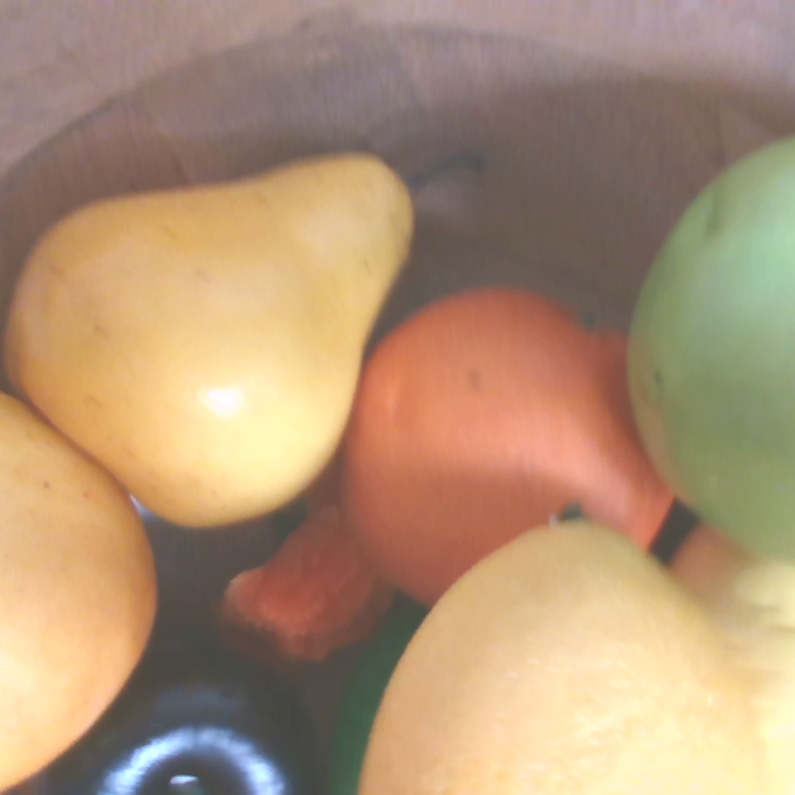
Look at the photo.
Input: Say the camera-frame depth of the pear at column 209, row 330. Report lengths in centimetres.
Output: 19
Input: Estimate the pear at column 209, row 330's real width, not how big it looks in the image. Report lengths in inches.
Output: 3
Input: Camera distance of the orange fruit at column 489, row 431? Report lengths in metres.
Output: 0.20
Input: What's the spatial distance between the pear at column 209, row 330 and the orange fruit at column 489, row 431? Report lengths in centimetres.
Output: 6
